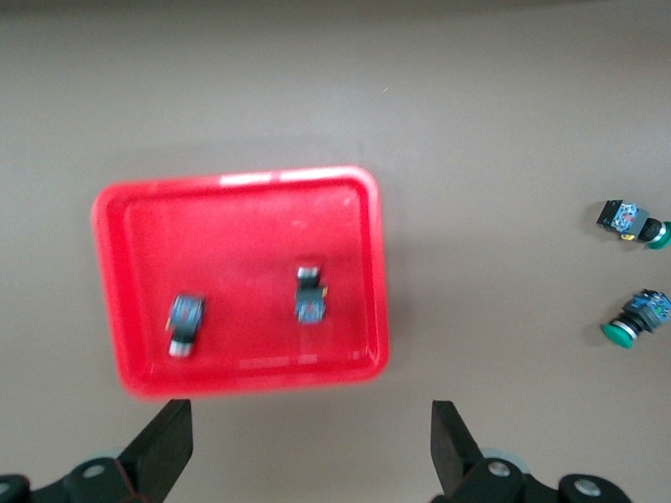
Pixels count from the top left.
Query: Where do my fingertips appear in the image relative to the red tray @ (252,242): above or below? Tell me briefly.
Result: The fingertips appear below the red tray @ (252,242) in the image.
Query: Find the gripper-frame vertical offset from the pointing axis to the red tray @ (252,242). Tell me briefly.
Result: The gripper should go 4.9 cm up.
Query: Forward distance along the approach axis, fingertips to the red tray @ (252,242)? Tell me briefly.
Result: 34.6 cm or so.
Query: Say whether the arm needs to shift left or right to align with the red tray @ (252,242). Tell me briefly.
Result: Left, judging by the image.
